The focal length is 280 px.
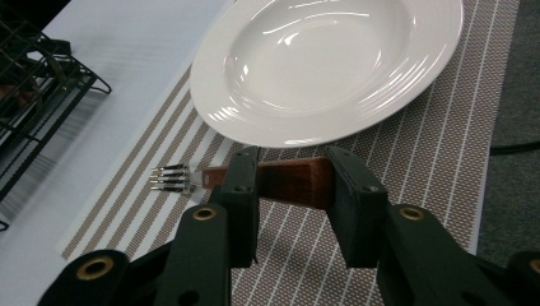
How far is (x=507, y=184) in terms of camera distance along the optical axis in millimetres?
730

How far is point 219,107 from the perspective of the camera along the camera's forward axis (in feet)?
0.722

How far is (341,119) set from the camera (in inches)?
6.91

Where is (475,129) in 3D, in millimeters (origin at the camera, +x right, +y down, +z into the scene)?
(131, -15, 174)

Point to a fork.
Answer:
(296, 182)

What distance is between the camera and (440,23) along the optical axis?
7.19 inches

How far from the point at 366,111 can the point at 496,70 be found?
0.331 ft

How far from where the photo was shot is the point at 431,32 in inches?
7.22

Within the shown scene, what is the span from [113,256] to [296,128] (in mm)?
142

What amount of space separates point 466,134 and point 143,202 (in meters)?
0.253

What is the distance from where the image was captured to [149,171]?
10.24 inches

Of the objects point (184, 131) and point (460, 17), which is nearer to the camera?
point (460, 17)

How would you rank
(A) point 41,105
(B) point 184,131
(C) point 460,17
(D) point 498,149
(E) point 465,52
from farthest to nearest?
(D) point 498,149, (A) point 41,105, (B) point 184,131, (E) point 465,52, (C) point 460,17

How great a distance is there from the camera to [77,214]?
0.269 meters

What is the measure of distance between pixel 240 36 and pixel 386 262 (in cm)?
25.0

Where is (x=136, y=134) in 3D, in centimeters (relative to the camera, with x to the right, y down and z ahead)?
(-14.1, -2.0, 29.4)

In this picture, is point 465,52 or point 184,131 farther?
point 184,131

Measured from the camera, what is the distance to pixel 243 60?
0.871ft
